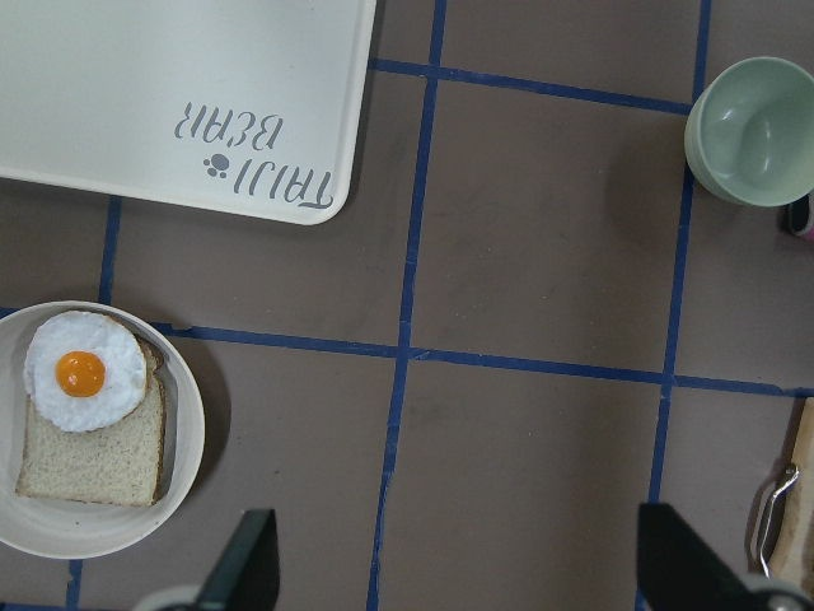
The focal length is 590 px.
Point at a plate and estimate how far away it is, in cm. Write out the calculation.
Location: (52, 528)
Edge pixels: (102, 306), (102, 554)
Span in pixels = 554 - 306 = 248 px
Real span: about 19.5 cm
Depth = focal length * real span / span in pixels = 590 * 19.5 / 248 = 46.4 cm
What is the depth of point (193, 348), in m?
0.48
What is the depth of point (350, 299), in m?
0.50
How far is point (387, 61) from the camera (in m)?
0.49
